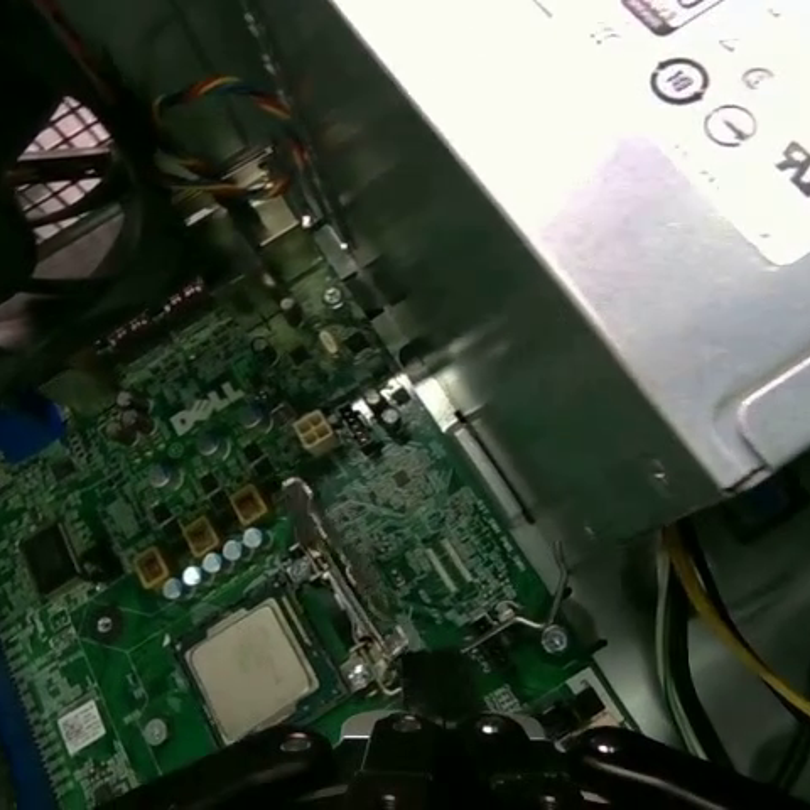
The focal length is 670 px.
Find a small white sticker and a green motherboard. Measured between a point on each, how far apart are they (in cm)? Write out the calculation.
Small white sticker: pixel (81, 726), depth ≈ 20.5 cm
Green motherboard: pixel (216, 566), depth ≈ 20.5 cm
Gap in the image plane ≈ 6.6 cm
Depth gap = 20.5 − 20.5 = 0.0 cm
Straight-line distance = √(gap in the image plane² + depth gap²) = √(6.6² + 0.0²) = 6.6 cm
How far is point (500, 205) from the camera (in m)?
0.075
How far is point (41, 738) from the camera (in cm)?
20.6
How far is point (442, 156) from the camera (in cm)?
8.2
